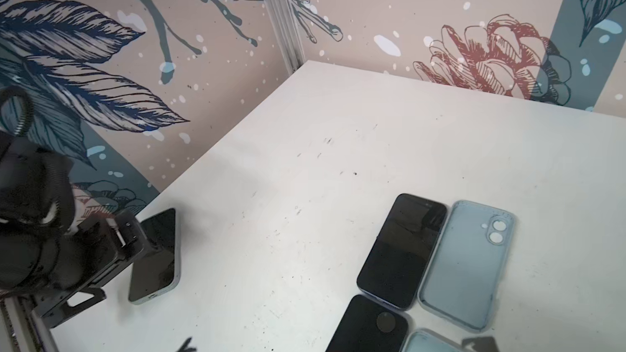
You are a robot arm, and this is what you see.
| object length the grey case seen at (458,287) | 15 centimetres |
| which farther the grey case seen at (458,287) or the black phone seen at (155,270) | The black phone |
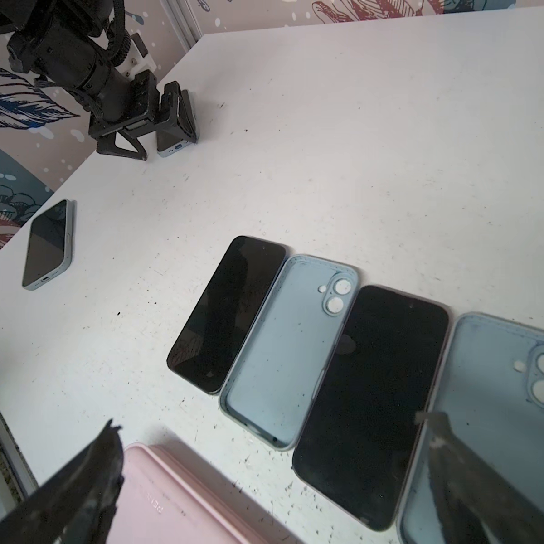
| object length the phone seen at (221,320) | 14 centimetres |
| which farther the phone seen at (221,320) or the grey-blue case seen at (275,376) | The phone |
